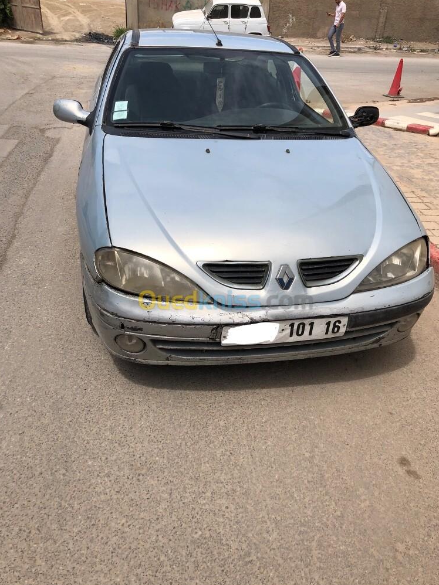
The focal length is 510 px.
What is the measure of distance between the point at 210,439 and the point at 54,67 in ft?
40.7

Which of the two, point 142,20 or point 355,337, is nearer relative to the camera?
point 355,337

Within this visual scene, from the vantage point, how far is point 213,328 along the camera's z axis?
2.39 metres

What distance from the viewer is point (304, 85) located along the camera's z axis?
3.96m

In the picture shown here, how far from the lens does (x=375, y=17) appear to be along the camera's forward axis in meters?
25.1

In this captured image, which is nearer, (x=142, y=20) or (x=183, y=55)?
(x=183, y=55)

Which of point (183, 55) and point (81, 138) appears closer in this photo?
point (183, 55)

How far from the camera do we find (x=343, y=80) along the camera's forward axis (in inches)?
544

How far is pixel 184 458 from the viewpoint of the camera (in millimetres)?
2374

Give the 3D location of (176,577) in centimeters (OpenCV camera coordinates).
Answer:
(-16, 106, 188)

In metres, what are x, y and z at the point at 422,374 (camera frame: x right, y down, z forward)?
(1.22, 0.49, 3.02)

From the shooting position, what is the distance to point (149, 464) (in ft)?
7.64

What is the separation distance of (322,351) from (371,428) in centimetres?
47

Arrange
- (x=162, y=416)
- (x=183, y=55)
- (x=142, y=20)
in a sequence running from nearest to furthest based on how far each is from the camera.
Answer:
(x=162, y=416) < (x=183, y=55) < (x=142, y=20)

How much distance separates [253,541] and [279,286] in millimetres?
1110

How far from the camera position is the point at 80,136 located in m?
7.22

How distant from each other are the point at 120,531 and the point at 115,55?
341 cm

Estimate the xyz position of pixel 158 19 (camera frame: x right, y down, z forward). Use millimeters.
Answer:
(-2696, -12017, 22550)

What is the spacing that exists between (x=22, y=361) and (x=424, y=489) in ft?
7.26

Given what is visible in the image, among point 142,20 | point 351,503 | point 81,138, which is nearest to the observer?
point 351,503

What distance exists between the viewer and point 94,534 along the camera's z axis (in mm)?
2008

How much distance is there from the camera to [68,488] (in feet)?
7.19

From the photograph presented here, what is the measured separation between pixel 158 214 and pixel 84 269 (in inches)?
19.9
